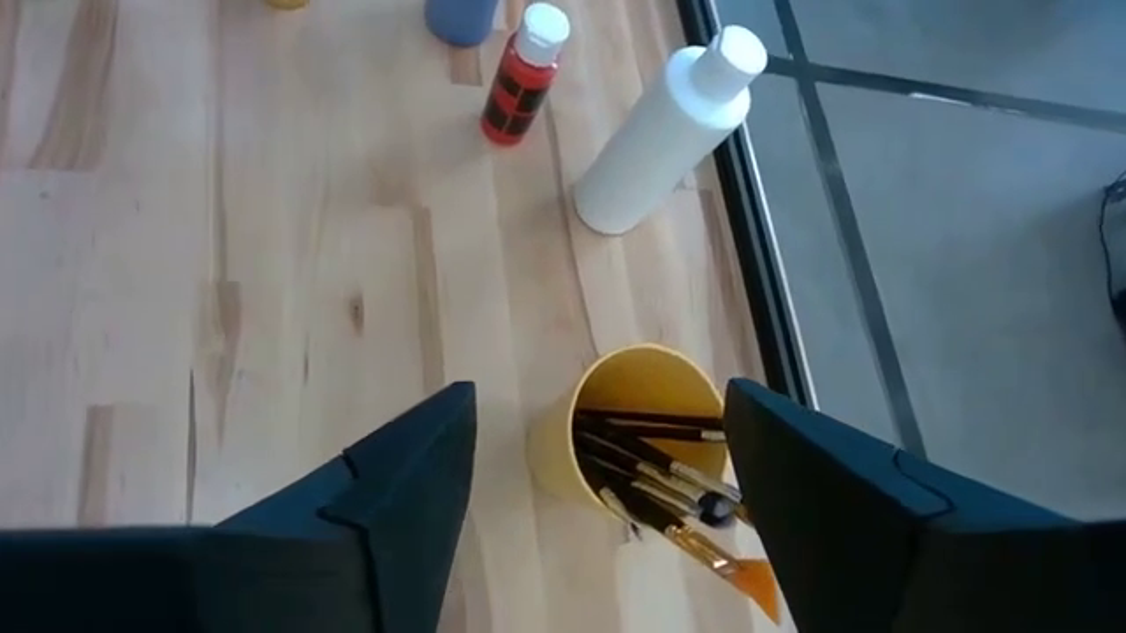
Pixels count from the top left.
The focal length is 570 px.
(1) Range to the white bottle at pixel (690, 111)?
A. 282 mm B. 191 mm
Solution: A
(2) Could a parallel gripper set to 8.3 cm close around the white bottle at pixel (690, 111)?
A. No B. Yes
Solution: B
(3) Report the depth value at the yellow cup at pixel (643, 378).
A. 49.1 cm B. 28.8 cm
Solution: B
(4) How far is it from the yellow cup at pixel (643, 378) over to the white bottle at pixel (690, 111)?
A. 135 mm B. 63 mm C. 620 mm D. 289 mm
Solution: A
